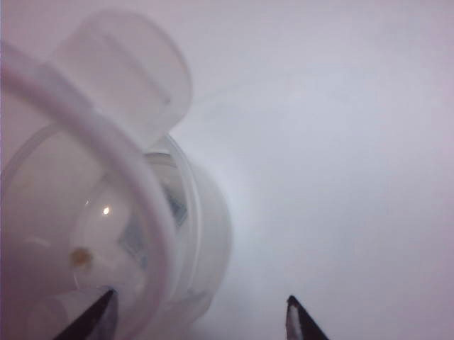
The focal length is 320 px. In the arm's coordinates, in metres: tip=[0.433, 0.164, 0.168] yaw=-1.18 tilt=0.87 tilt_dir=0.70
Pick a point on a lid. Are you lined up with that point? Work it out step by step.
Lid: pixel (87, 222)
Spot straight below the gripper: (289, 275)
Error right in the image ≈ -0.169 m
Error up in the image ≈ 0.037 m
Image right, in the arm's axes = (cos(yaw), sin(yaw)) = (cos(-1.18), sin(-1.18)) = (0.381, -0.925)
Image up, in the arm's axes = (-sin(yaw), cos(yaw)) = (0.925, 0.381)
Move = error right · image right + error up · image up = -0.169 · (0.381, -0.925) + 0.037 · (0.925, 0.381) = (-0.030, 0.170) m
Goal = tip + move = (0.433, 0.164) + (-0.030, 0.170) = (0.403, 0.334) m
Distance to move = √((-0.030)² + 0.170²) = 0.173 m
Lined up (within 0.02 m)? 0.173 ≥ 0.02, so no
